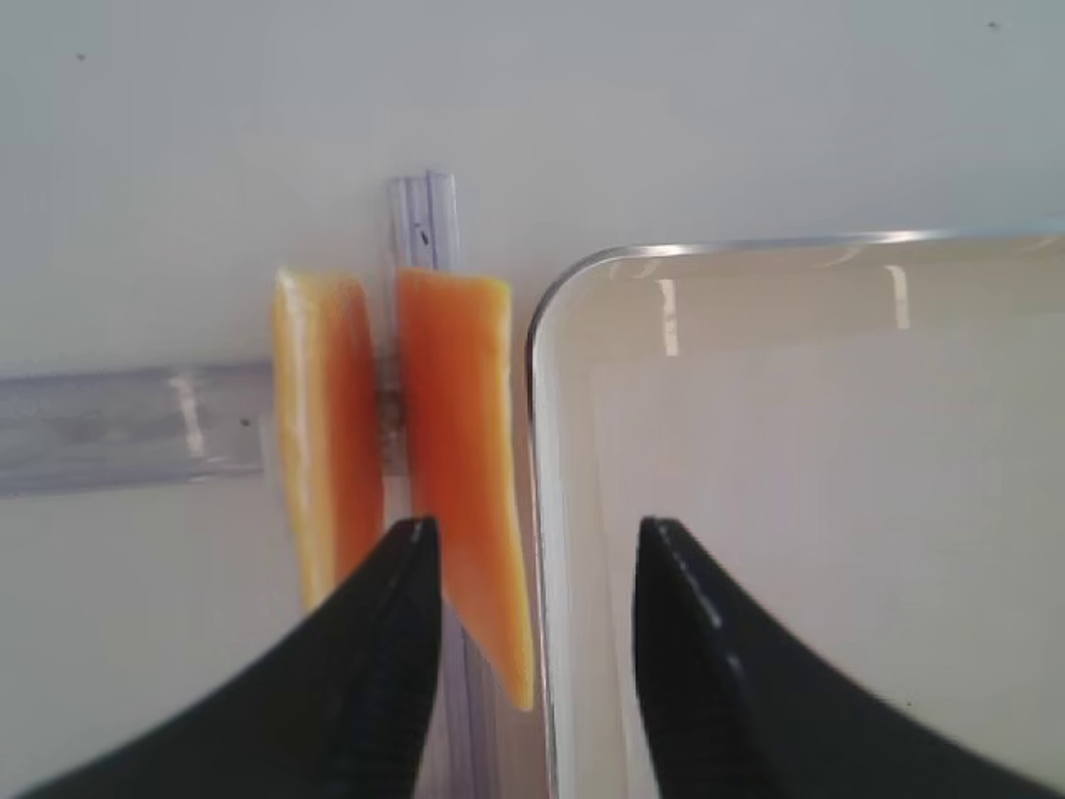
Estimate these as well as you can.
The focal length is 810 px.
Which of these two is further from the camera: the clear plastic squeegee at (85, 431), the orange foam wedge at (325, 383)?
The clear plastic squeegee.
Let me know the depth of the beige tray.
About 10.1 inches.
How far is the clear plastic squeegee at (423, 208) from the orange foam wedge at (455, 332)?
About 3.2 inches.
